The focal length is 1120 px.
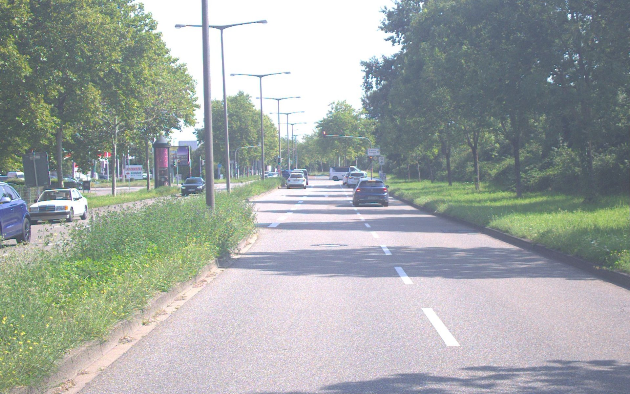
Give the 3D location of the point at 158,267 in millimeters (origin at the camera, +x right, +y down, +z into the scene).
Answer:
(-1982, 946, 14400)

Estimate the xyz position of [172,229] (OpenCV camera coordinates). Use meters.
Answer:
(-2.06, 0.52, 16.43)

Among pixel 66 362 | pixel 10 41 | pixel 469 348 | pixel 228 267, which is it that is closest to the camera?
pixel 66 362

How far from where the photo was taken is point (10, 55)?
1685 inches

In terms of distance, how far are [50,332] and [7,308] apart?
81 centimetres

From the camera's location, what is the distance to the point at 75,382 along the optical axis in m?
8.18

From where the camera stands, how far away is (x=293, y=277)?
16.8 metres

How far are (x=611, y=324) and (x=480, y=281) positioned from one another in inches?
189

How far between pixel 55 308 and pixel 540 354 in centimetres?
408

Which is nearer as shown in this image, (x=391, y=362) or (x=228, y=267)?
(x=391, y=362)

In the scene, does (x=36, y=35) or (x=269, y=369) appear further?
(x=36, y=35)

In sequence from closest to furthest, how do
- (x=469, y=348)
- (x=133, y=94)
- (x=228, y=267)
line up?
(x=469, y=348) → (x=228, y=267) → (x=133, y=94)

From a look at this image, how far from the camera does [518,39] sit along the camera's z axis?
35.3 meters

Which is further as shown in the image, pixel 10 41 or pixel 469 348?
pixel 10 41

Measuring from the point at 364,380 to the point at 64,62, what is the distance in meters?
42.2

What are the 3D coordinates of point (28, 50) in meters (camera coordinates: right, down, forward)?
(-11.00, -5.50, 43.51)

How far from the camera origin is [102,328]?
936 centimetres

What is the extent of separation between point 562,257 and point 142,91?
145 ft

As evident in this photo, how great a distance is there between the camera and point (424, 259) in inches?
807

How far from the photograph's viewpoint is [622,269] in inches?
651

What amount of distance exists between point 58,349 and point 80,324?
2.67 ft

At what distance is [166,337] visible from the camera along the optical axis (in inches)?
420

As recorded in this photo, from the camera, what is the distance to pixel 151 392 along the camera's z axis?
7.91 metres
